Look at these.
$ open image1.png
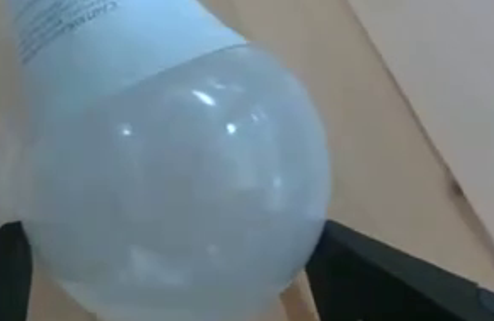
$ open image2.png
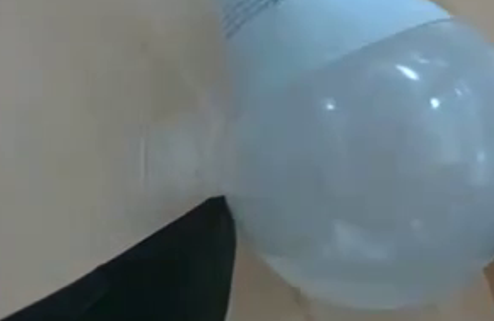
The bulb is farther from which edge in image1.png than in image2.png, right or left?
Right.

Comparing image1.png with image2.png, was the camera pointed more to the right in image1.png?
Yes.

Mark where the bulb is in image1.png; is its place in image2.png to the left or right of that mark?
Right.

